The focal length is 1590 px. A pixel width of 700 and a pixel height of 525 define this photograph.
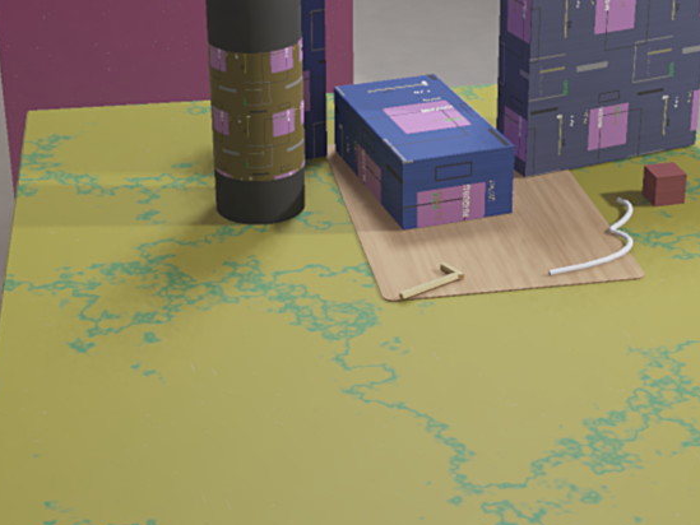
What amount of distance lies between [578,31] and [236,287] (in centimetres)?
37.6

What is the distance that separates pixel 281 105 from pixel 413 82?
19.5 cm

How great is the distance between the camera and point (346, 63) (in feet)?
8.294

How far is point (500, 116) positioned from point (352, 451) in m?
0.483

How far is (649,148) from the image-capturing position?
143.1cm

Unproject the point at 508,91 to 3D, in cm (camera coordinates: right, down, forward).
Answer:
(13.8, -15.0, 138.5)

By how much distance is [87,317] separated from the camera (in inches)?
46.33

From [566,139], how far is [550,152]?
0.019 metres

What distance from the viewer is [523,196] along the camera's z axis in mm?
1354

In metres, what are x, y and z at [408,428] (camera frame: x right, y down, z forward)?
(0.038, 0.108, 1.040)

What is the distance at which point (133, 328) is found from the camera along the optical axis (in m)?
1.162

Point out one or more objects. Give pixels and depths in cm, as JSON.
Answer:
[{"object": "box", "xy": [423, 151], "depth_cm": 128.8}, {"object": "hex key", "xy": [435, 283], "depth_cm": 120.5}, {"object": "cube", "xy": [664, 184], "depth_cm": 133.0}]

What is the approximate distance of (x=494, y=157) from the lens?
129.5 cm

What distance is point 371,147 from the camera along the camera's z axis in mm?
1342

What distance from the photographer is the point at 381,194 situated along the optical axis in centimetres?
133.5
